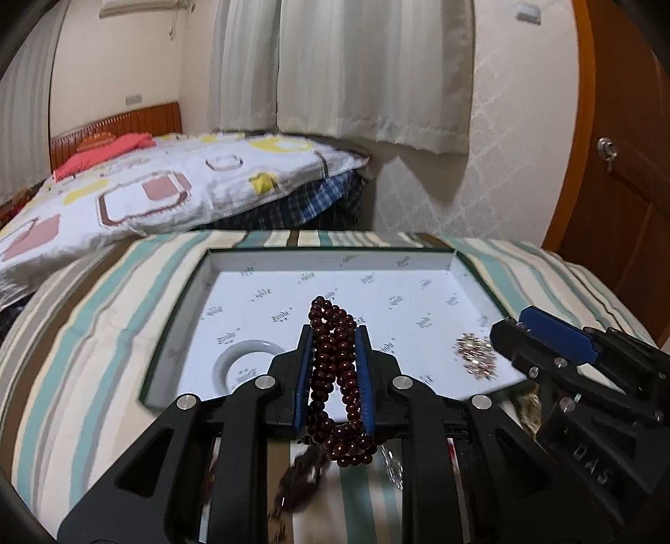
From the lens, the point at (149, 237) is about 41.1 cm away.
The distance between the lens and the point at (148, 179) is 54.8 cm.
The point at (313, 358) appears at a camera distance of 10.7 cm.
